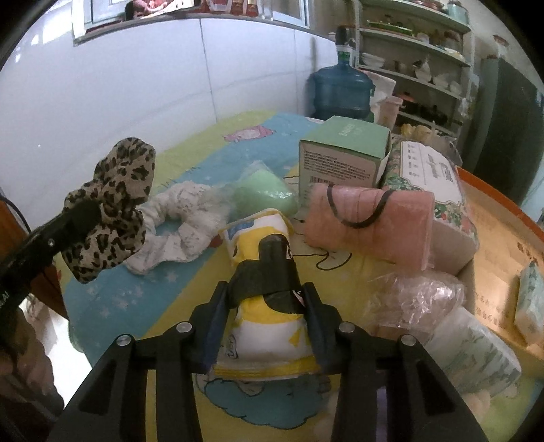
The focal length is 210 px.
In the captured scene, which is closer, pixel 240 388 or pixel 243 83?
pixel 240 388

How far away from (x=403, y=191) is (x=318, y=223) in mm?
64

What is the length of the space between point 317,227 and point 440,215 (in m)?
0.09

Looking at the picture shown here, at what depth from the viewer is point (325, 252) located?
0.15m

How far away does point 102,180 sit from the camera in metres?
0.10

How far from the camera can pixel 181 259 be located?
0.492 feet

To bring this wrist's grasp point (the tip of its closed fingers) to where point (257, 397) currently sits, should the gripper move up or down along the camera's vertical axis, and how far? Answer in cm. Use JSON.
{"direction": "down", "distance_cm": 5.7}

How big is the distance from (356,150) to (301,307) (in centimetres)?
11.0

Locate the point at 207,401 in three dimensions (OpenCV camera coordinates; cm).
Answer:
(-3.5, 9.9, 8.9)

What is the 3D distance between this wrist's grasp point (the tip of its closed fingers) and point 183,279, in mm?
69

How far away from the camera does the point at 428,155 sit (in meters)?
0.14

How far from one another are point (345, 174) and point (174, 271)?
152 millimetres

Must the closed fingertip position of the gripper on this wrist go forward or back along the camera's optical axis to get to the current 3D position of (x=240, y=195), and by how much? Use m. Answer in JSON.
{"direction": "forward", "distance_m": 0.032}

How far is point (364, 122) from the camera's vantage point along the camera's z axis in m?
0.17

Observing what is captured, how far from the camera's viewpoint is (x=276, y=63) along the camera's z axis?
0.50m

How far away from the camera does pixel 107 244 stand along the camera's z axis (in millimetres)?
92

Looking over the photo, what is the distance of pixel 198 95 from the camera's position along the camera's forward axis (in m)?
0.35

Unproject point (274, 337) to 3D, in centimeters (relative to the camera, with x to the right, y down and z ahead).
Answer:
(0.3, 4.9, 8.9)

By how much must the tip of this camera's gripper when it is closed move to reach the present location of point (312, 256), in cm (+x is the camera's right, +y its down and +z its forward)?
(3.2, -1.8, 2.5)

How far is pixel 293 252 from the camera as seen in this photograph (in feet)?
0.52

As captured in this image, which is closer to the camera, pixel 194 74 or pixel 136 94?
pixel 136 94

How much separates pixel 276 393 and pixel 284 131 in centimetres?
35.3

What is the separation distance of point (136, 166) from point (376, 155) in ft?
0.51

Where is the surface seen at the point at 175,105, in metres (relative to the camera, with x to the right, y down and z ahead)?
(-0.176, -0.240, 0.317)

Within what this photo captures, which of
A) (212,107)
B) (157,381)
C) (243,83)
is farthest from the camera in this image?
(243,83)

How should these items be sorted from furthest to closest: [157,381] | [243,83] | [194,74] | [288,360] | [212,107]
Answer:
1. [243,83]
2. [212,107]
3. [194,74]
4. [288,360]
5. [157,381]

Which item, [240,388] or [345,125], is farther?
[345,125]
